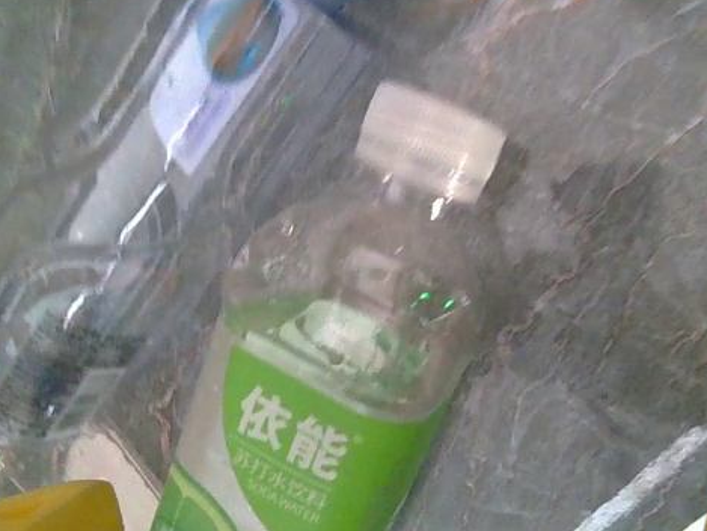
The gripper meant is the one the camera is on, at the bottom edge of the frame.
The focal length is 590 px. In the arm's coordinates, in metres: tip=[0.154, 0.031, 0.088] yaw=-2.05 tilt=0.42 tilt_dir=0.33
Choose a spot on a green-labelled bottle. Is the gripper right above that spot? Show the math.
Green-labelled bottle: pixel (309, 459)
Spot straight below the gripper: (501, 364)
Offset right in the picture ≈ -0.032 m
Offset up in the picture ≈ -0.008 m
Picture right, in the arm's axes = (cos(yaw), sin(yaw)) = (cos(-2.05), sin(-2.05)) = (-0.461, -0.887)
Picture up, in the arm's axes = (-sin(yaw), cos(yaw)) = (0.887, -0.461)
Move = offset right · picture right + offset up · picture up = -0.032 · (-0.461, -0.887) + (-0.008) · (0.887, -0.461) = (0.008, 0.032) m
Goal = tip + move = (0.154, 0.031) + (0.008, 0.032) = (0.162, 0.063) m
Length of the move = √(0.008² + 0.032²) = 0.033 m
Lined up (within 0.02 m)? 0.033 ≥ 0.02, so no
